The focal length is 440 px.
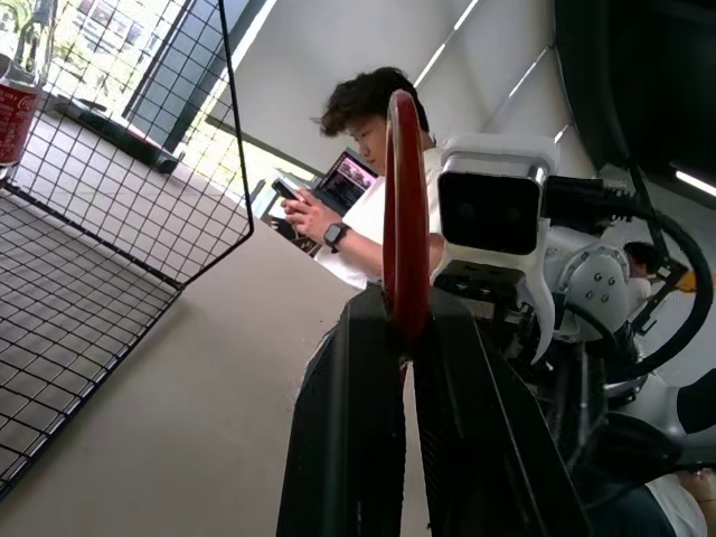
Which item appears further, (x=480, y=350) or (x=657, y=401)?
(x=657, y=401)

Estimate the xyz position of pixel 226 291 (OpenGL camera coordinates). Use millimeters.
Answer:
(-115, -21, -388)

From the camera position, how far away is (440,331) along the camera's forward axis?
72 millimetres

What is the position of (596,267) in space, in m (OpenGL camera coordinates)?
(0.134, 0.000, -0.247)

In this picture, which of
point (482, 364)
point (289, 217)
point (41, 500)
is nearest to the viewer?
point (482, 364)

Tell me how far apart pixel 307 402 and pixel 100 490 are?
154mm

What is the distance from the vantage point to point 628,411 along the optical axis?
300 millimetres

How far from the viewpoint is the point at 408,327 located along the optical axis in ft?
0.254

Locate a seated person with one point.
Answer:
(369, 224)

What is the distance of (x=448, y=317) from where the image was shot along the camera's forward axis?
75 millimetres

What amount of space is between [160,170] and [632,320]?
56.7 centimetres

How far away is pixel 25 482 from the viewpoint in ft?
0.513

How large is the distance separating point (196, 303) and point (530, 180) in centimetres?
26.6

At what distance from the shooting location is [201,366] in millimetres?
278

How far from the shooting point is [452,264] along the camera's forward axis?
0.675ft

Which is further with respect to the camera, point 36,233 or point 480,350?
point 36,233

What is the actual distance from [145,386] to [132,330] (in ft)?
0.150

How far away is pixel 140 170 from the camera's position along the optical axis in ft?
1.810
